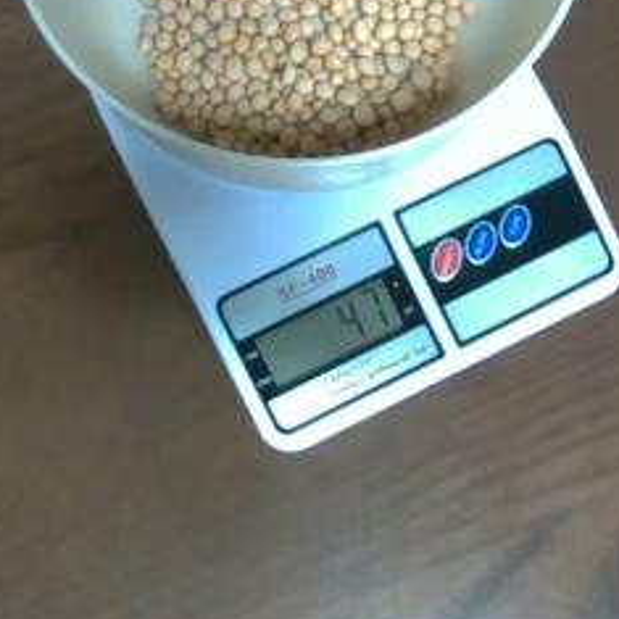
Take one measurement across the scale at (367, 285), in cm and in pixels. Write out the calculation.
Physical size: about 14.9 cm
Opposite edges: (187, 284), (548, 103)
Size in the image = sqrt((548 - 187)^2 + (284 - 103)^2) = 404 px
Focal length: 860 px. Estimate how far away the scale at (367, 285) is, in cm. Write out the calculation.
Distance from the camera = focal length * physical size / size in the image = 860 * 14.9 / 404 = 31.7 cm
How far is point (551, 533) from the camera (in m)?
0.32
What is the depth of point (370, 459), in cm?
32.6
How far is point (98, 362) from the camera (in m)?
0.33
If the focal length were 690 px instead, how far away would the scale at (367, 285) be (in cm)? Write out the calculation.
Distance from the camera = focal length * physical size / size in the image = 690 * 14.9 / 404 = 25.4 cm
